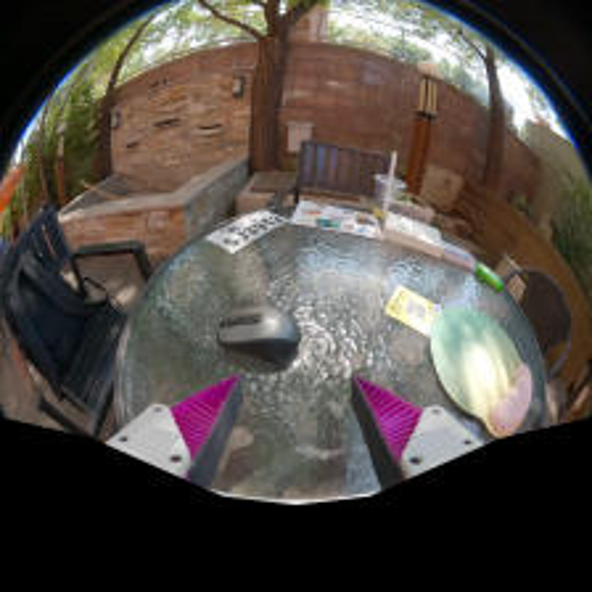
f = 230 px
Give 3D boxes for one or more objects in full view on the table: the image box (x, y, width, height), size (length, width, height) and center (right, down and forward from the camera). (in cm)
gray computer mouse: [217, 307, 84, 55]; [8.7, 4.4, 3.6]; [-4.0, 4.3, 24.5] cm

